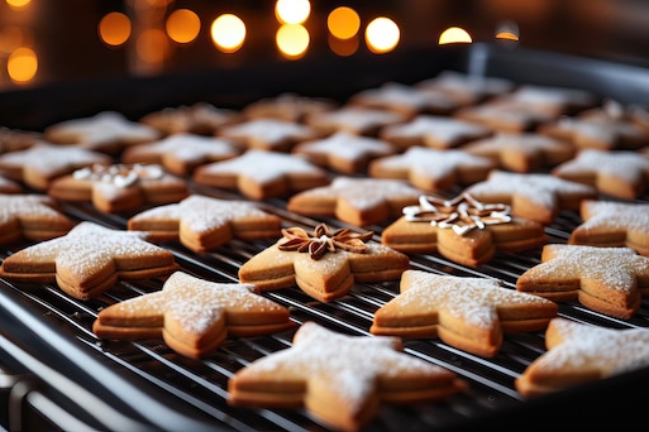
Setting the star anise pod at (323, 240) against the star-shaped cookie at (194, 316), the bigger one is the star-shaped cookie.
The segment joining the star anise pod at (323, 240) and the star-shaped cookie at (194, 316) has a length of 3 inches.
